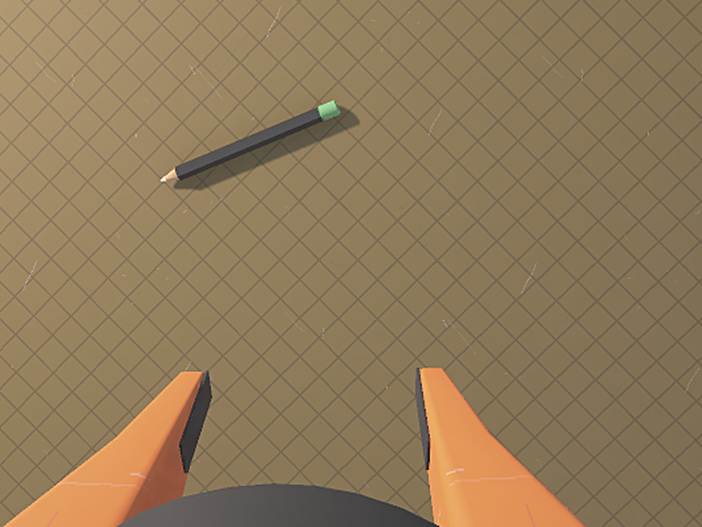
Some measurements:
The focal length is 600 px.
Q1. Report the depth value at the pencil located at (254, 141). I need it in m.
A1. 0.348 m.

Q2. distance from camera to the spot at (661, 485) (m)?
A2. 0.362 m.

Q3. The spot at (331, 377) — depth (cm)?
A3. 36.7 cm.

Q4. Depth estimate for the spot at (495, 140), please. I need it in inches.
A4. 13.7 in.

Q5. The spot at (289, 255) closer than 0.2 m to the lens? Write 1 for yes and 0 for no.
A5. 0

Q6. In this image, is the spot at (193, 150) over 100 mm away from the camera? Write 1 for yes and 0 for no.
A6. 1

